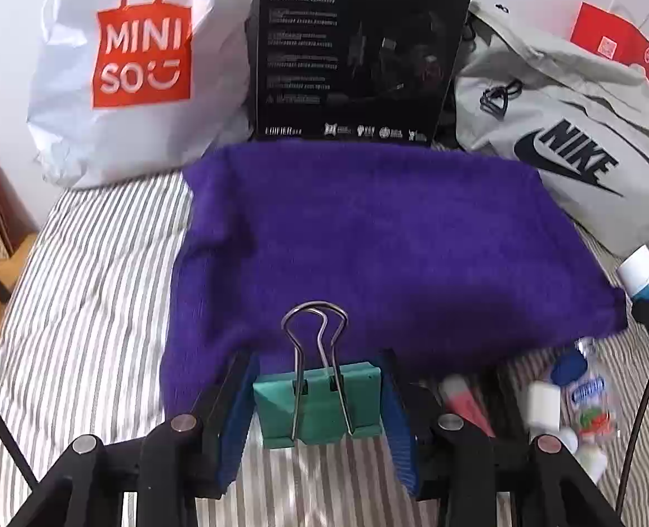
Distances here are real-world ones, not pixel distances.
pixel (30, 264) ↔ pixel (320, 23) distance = 351 mm
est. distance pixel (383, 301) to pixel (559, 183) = 267 mm
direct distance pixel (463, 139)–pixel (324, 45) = 206 mm
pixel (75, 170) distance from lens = 261 mm
